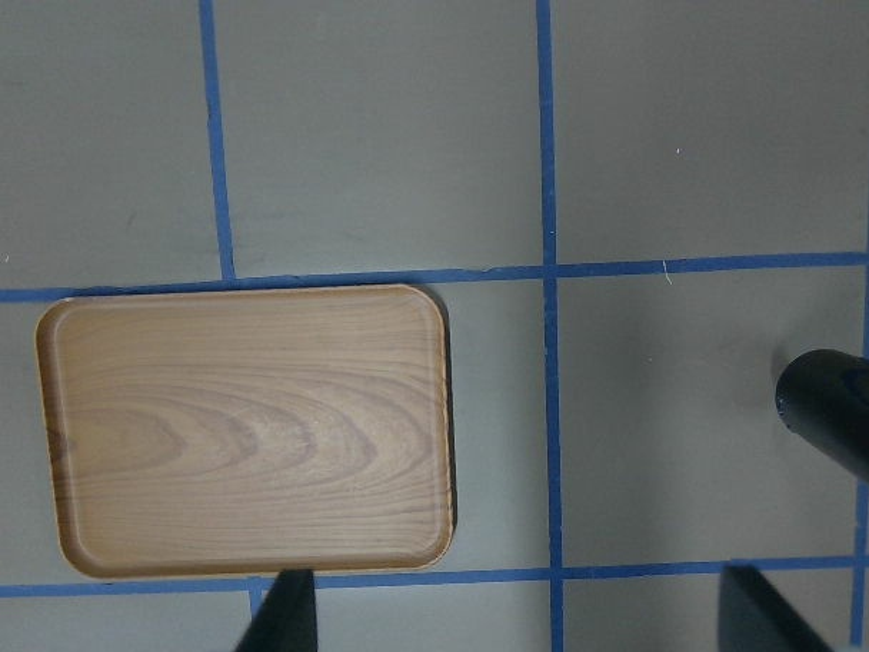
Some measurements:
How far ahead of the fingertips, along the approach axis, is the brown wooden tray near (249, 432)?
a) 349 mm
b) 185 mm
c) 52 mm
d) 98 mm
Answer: a) 349 mm
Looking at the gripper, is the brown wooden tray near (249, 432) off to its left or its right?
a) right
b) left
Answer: b) left
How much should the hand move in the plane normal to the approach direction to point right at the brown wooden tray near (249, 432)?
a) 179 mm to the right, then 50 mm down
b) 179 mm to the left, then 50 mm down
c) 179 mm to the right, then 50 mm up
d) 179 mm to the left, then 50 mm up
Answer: b) 179 mm to the left, then 50 mm down
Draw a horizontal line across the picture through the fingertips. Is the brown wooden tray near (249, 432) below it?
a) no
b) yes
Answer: a) no
